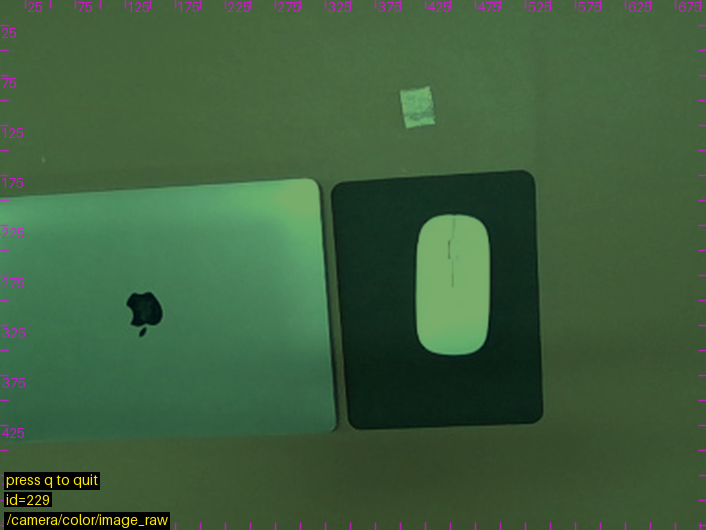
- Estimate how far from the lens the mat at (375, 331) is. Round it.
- 58 cm
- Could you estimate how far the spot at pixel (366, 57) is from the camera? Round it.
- 56 cm
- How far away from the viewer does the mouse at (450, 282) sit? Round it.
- 57 cm
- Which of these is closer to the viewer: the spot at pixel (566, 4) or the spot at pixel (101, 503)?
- the spot at pixel (566, 4)
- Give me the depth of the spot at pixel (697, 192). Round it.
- 54 cm
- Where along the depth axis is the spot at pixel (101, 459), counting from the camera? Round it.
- 63 cm
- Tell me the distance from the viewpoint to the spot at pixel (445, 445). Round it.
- 58 cm
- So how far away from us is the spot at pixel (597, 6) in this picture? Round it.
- 53 cm
